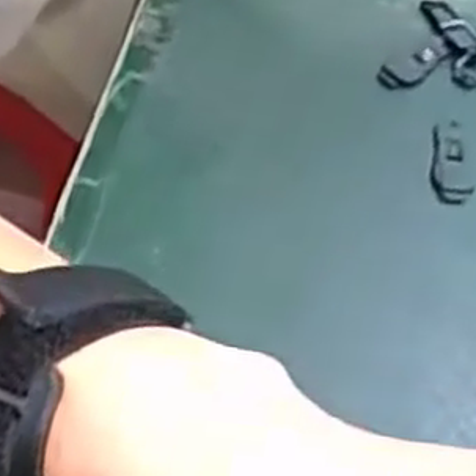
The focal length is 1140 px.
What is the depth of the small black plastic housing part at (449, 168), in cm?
46.2
